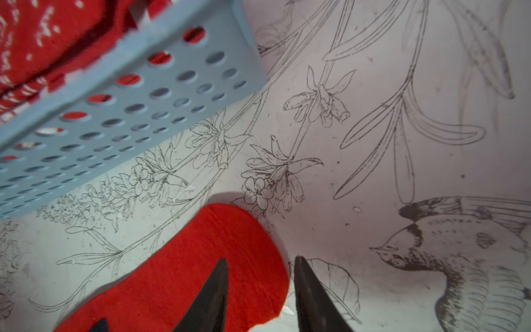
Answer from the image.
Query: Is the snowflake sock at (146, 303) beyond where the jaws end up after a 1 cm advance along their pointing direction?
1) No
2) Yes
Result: 2) Yes
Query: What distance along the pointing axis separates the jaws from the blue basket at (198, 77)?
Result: 3.1 cm.
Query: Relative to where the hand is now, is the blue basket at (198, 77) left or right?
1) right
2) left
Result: 2) left
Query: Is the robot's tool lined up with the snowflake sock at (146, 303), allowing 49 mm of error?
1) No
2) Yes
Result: 1) No
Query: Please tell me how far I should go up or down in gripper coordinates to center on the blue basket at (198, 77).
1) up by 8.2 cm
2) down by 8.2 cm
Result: 1) up by 8.2 cm
